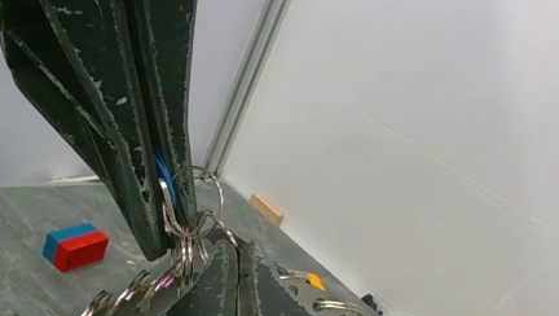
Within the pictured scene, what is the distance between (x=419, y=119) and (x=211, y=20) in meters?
0.372

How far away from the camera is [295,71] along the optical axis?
3.206 ft

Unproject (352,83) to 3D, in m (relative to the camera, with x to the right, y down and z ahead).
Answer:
(0.115, -0.117, 0.905)

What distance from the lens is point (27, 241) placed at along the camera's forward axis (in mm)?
647

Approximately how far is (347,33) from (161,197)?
79.5 centimetres

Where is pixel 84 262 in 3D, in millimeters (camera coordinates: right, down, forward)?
(-232, 124, 646)

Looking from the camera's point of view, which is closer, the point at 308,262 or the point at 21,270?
the point at 21,270

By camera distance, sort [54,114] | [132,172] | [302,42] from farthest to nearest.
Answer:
1. [302,42]
2. [54,114]
3. [132,172]

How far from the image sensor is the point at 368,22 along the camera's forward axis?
0.888m

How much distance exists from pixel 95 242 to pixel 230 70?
46.8 cm

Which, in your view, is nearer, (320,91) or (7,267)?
(7,267)

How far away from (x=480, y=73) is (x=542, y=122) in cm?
10.4

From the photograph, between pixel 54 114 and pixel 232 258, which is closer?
pixel 232 258

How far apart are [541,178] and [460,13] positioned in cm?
24.9

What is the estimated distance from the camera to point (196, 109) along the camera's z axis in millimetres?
1008

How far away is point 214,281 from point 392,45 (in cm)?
79.5

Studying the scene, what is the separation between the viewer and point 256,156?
1.037 metres

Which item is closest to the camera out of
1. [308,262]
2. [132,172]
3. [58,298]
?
[132,172]

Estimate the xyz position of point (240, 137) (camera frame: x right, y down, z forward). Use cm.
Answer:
(-7.6, -3.7, 106.4)

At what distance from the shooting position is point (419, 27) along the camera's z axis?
83.0 cm

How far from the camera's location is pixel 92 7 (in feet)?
0.425

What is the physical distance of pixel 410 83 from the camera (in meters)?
0.839

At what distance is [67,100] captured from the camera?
0.172 m
